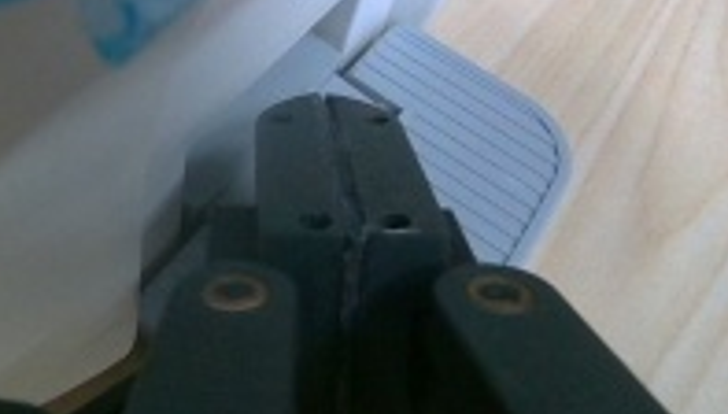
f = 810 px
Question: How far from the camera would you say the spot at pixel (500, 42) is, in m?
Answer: Its depth is about 0.162 meters.

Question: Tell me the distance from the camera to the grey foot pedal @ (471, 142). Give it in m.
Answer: Close to 0.132 meters.

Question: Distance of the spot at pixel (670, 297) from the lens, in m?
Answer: That's 0.139 meters.

